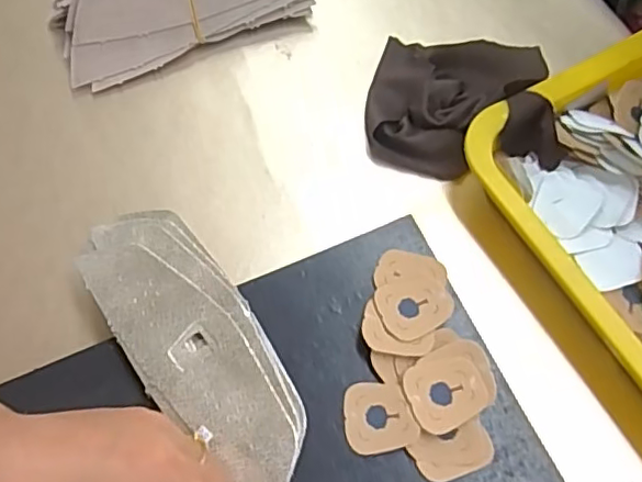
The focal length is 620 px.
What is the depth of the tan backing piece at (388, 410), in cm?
32.1
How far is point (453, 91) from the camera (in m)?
0.40
